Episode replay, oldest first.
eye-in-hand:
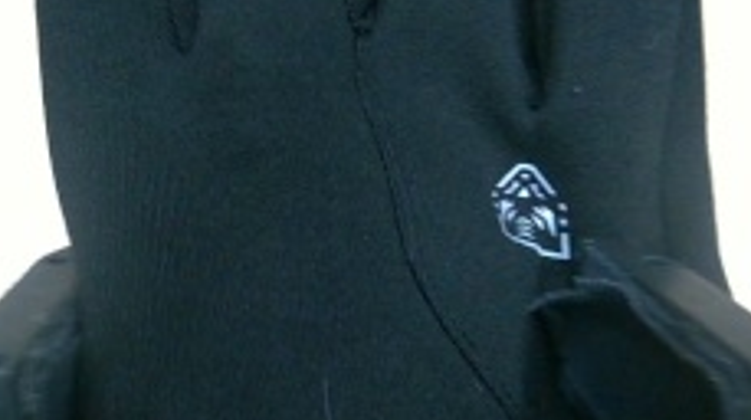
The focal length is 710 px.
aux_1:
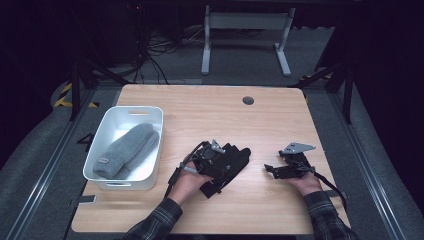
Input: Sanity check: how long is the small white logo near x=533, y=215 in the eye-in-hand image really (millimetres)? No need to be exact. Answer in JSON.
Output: {"result_mm": 14}
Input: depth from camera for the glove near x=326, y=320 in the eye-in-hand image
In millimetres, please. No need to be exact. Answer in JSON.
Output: {"result_mm": 93}
